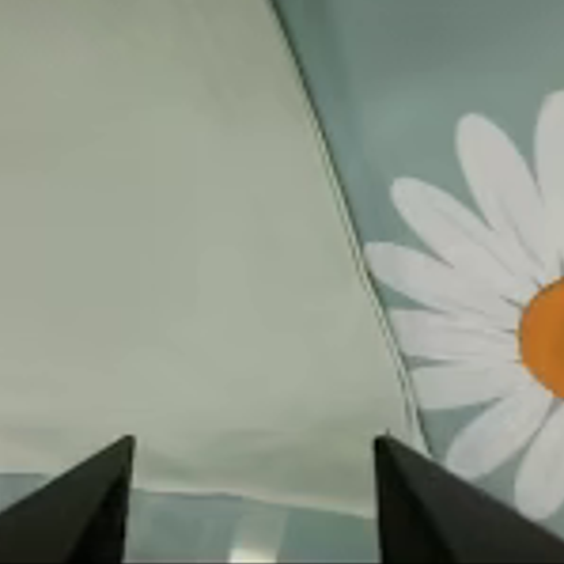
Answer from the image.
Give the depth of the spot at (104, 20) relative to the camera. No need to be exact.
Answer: 213 mm.
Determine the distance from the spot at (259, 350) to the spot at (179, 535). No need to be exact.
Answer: 102 mm.
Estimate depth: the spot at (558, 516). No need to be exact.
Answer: 240 mm.
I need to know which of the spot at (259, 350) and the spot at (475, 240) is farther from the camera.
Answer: The spot at (259, 350).
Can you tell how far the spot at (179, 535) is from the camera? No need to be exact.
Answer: 316 mm.
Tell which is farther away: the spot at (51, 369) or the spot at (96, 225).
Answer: The spot at (51, 369).
